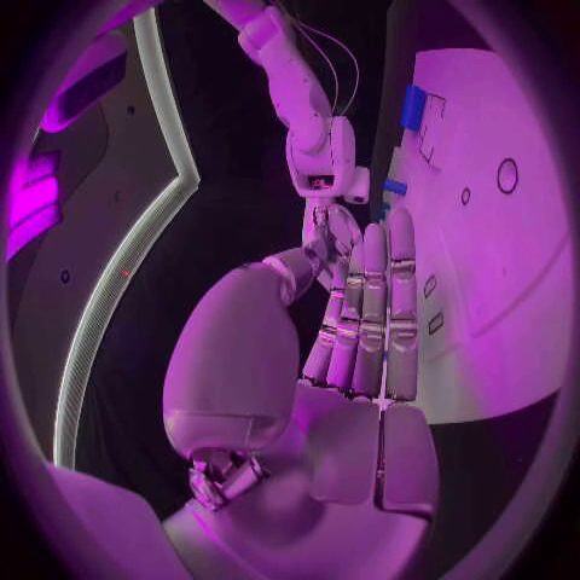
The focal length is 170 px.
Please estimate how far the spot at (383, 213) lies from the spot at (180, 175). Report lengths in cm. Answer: 153.8 centimeters.
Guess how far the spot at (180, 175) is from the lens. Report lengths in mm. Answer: 1105 millimeters.
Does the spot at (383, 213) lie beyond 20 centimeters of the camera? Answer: Yes.
